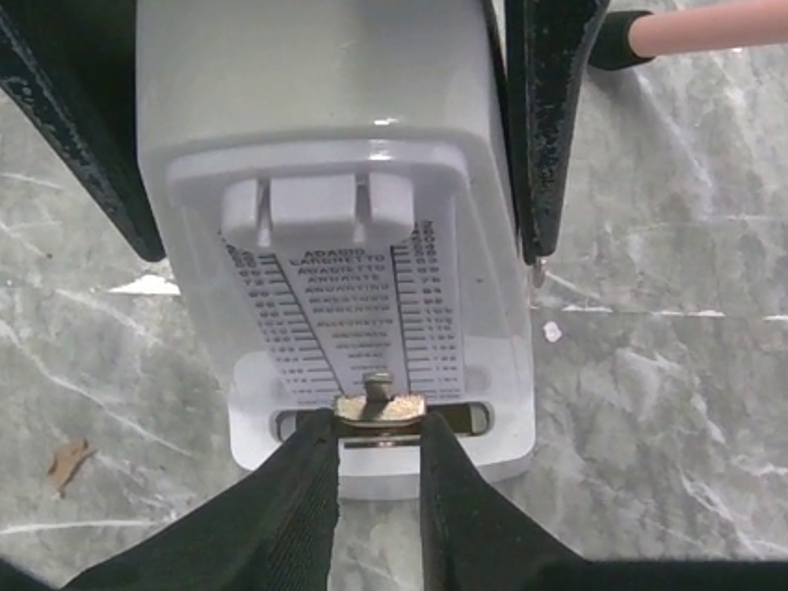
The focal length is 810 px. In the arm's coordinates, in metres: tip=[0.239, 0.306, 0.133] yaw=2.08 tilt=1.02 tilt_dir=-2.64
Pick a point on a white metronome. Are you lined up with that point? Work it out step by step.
White metronome: pixel (322, 138)
Going straight down, the gripper lands at: (375, 433)
Gap right in the image ≈ -0.004 m
Gap up in the image ≈ 0.028 m
Image right, in the arm's axes = (cos(yaw), sin(yaw)) = (cos(2.08), sin(2.08)) = (-0.487, 0.873)
Image up, in the arm's axes = (-sin(yaw), cos(yaw)) = (-0.873, -0.487)
Move = gap right * image right + gap up * image up = -0.004 * (-0.487, 0.873) + 0.028 * (-0.873, -0.487) = (-0.022, -0.017) m
Target = tip + move = (0.239, 0.306) + (-0.022, -0.017) = (0.217, 0.289) m
Length of the move = sqrt((-0.022)^2 + (-0.017)^2) = 0.028 m
Lined up (within 0.02 m)? 0.028 >= 0.02, so no
